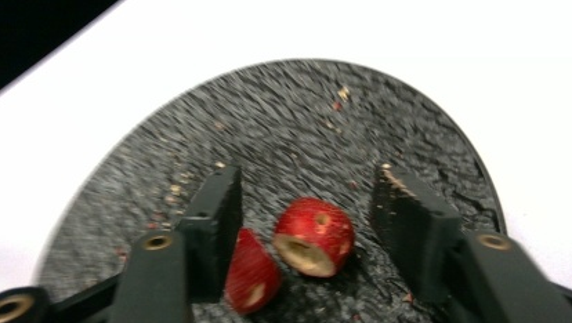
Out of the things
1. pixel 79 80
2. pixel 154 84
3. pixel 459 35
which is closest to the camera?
pixel 459 35

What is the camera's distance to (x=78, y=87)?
0.321 m

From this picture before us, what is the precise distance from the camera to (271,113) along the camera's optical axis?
0.178m

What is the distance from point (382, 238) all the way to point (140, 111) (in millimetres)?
232

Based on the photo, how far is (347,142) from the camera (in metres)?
0.149

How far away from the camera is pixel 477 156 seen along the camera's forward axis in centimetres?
11.4

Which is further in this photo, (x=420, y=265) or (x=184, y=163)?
(x=184, y=163)

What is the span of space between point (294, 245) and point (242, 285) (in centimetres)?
2.3

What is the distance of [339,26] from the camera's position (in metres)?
0.232

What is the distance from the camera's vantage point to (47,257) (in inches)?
6.09

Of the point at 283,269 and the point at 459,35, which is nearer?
the point at 283,269

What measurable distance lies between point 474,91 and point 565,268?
0.092m

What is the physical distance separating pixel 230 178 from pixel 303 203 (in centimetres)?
3.5

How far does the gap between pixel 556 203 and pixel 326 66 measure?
12.4cm

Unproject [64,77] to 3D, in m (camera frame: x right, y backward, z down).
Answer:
(-0.260, -0.351, -0.098)

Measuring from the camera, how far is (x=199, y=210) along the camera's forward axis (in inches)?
2.80

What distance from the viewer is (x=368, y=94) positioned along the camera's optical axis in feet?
0.508

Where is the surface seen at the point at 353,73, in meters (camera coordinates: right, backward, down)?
(0.037, -0.165, -0.048)

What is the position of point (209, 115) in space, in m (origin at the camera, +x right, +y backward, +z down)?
(-0.049, -0.192, -0.030)

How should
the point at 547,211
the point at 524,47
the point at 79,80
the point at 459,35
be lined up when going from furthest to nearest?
the point at 79,80 → the point at 459,35 → the point at 524,47 → the point at 547,211

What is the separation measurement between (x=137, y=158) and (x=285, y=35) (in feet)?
0.495

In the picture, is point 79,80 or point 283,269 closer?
point 283,269

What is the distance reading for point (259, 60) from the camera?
24.0 centimetres
